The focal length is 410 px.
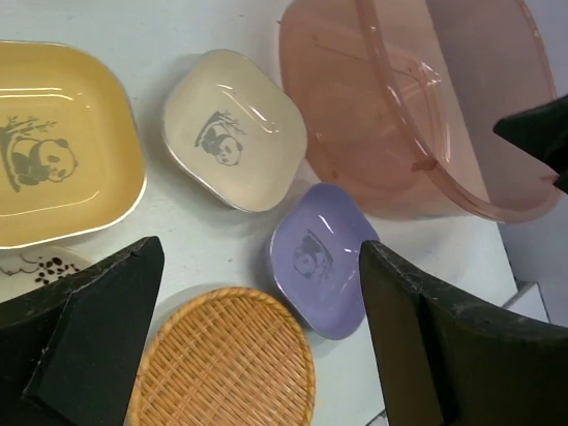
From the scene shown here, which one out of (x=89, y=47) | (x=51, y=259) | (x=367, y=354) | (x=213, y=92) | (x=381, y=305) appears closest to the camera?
(x=381, y=305)

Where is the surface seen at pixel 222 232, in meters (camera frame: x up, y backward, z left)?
(-0.018, -0.390, 0.059)

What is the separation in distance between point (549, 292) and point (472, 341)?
33.33 inches

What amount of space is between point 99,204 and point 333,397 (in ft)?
1.01

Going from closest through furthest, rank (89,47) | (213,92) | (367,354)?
(89,47) → (213,92) → (367,354)

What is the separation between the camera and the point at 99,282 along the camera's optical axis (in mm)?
99

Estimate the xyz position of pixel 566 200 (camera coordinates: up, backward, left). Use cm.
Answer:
(2.2, -70.0, -48.4)

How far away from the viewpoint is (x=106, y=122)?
0.33 meters

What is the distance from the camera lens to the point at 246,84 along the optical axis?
0.42 m

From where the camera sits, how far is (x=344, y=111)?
0.39 meters

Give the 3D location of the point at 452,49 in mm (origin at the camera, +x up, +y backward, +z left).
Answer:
(267, -656, -274)

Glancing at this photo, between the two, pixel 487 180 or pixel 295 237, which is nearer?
pixel 295 237

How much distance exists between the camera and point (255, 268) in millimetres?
406

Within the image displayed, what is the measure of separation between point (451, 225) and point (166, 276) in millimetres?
469

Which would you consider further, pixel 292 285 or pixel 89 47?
pixel 292 285

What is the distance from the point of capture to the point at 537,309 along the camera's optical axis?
2.498 ft

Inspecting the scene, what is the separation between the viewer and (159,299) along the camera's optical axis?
0.34 m

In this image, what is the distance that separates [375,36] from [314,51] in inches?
3.57

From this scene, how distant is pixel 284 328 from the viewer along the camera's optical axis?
1.285 feet

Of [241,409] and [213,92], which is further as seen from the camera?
[213,92]

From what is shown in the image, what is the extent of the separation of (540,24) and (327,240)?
0.55 m

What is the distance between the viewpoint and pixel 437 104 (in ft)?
2.24

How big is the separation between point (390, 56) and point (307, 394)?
0.50 m
